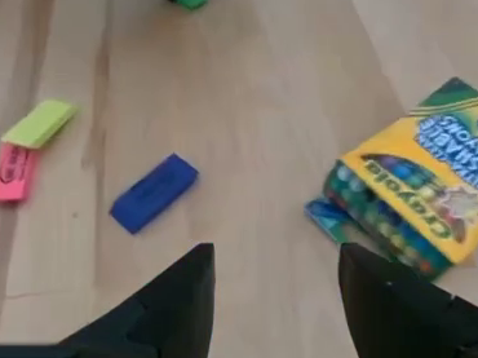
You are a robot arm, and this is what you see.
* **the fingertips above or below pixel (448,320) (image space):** above
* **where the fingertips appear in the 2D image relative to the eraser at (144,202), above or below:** below
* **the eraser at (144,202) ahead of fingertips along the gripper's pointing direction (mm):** 114
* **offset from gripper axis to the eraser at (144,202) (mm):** left: 61, then down: 32
